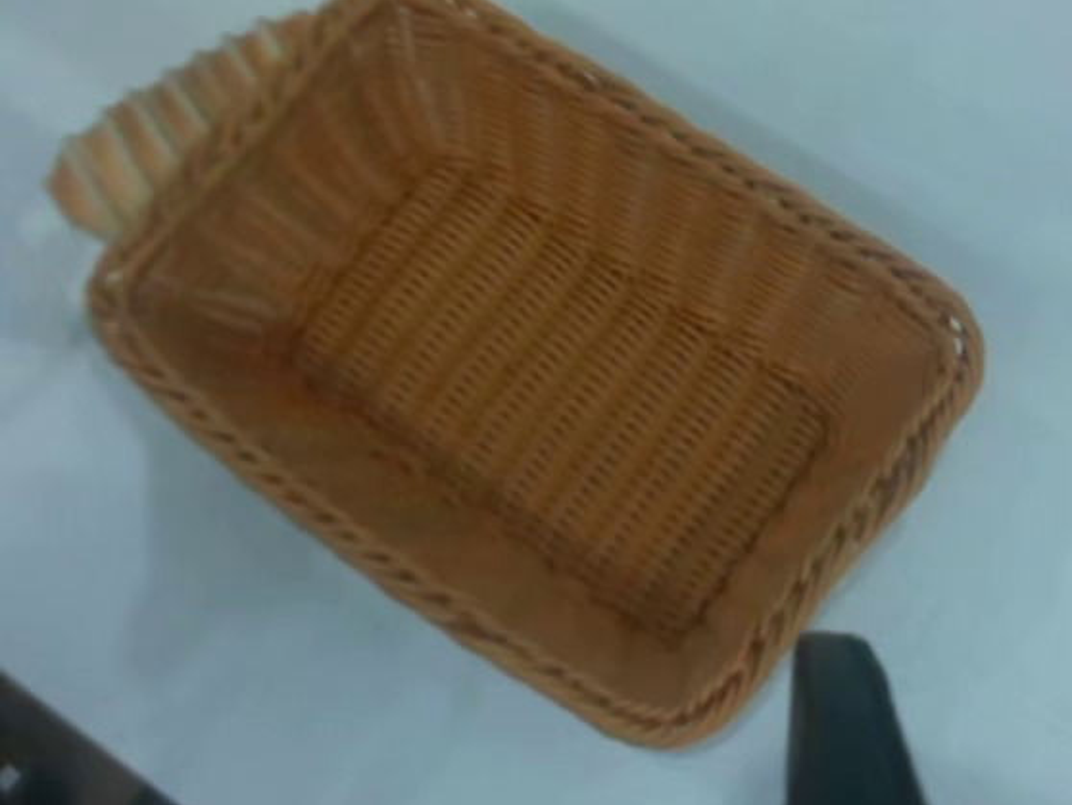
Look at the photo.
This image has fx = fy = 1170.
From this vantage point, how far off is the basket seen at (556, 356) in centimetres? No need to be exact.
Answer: 51 cm
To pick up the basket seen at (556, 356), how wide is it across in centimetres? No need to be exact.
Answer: 21 cm
